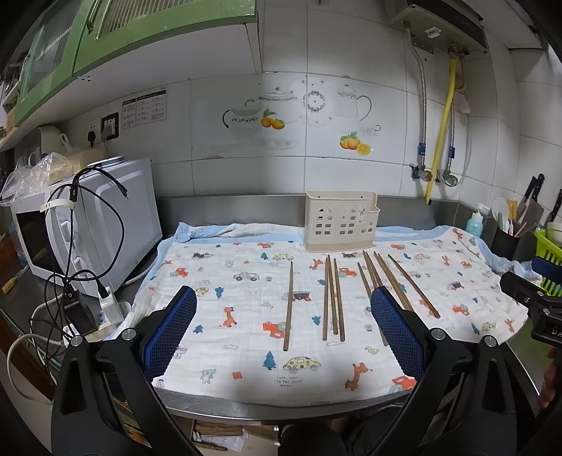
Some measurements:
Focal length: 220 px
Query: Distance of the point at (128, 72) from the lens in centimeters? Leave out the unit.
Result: 29.3
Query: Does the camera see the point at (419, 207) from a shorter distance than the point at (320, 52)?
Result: no
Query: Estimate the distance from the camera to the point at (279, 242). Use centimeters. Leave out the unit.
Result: 58.4
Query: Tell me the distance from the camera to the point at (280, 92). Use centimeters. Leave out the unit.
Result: 51.0
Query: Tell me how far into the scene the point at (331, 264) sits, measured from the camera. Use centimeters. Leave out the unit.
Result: 48.9
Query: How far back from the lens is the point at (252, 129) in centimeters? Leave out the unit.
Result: 55.0
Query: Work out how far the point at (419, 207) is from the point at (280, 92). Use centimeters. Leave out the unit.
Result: 58.5
